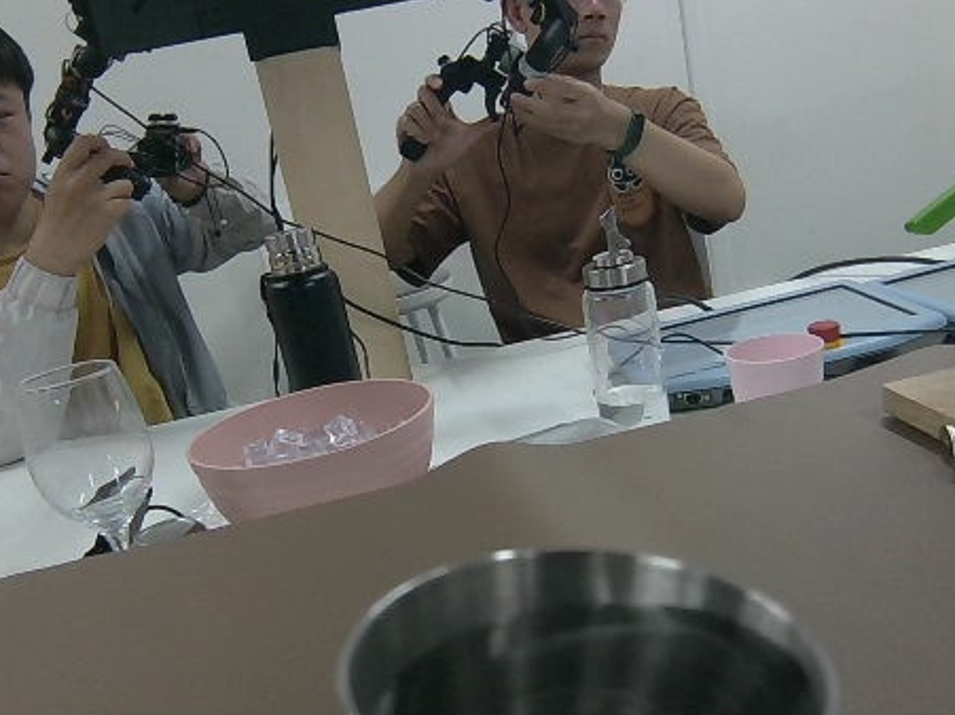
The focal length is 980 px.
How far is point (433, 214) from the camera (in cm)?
156.3
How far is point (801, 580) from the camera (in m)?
0.40
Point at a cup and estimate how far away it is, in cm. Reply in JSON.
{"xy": [771, 362], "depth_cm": 74.3}
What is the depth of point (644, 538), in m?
0.46
